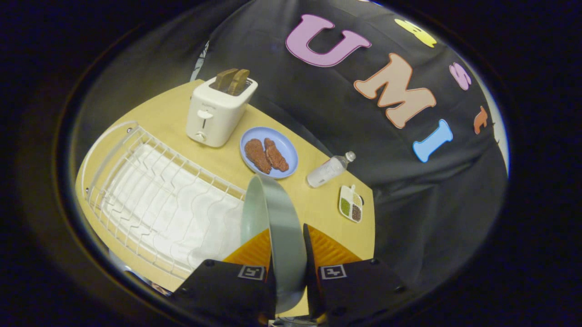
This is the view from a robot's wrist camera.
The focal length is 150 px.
i need the depth for the wooden table @ (318, 213)
(in millimeters)
442 mm
At what distance from the camera does the blue plate @ (289, 147) appear (millimeters)?
508 mm
How far is the white toaster @ (218, 113) located from the blue plate @ (289, 147) (millimeters)?
285 mm
Find the distance between the spot at pixel (401, 126) and the camera. (in millimeters)
527 mm
